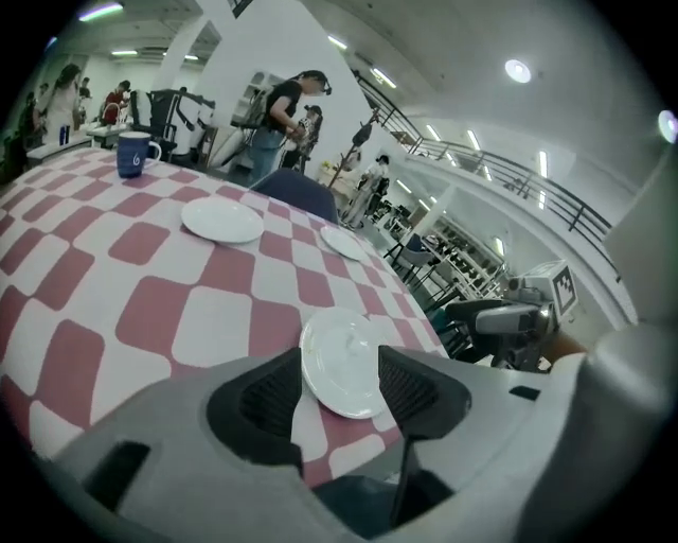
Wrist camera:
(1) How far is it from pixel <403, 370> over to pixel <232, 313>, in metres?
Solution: about 0.18 m
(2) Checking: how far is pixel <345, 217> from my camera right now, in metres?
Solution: about 3.41 m
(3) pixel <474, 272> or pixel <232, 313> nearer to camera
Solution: pixel <232, 313>
